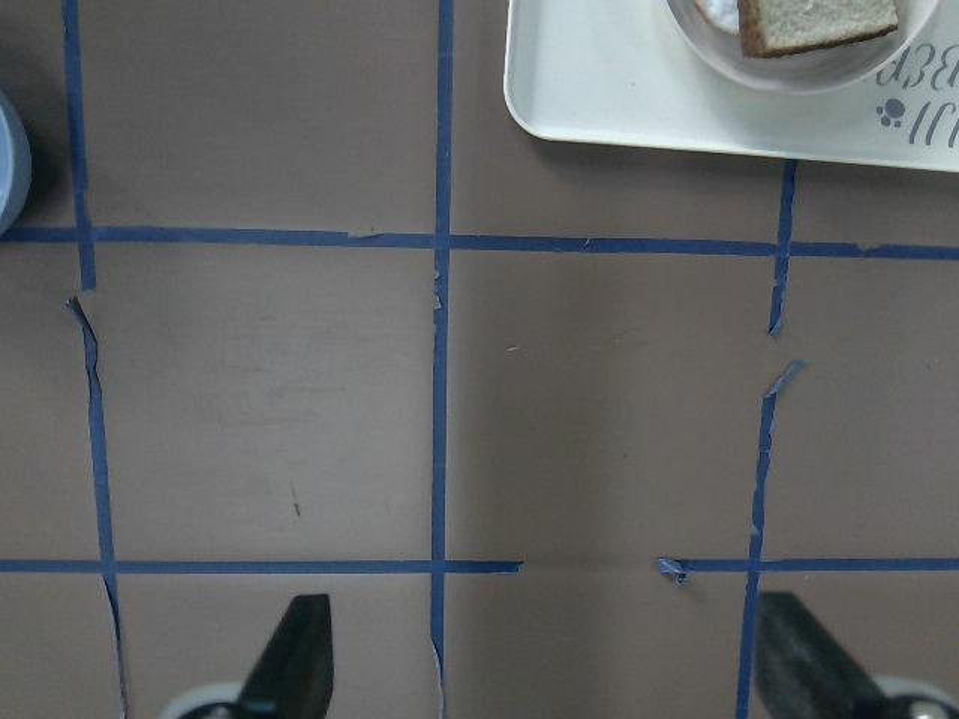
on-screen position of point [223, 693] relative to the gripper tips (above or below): below
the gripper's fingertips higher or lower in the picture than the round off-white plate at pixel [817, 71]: lower
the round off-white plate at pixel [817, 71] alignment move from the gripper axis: right 21 cm / up 22 cm
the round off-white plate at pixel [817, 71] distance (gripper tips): 45 cm
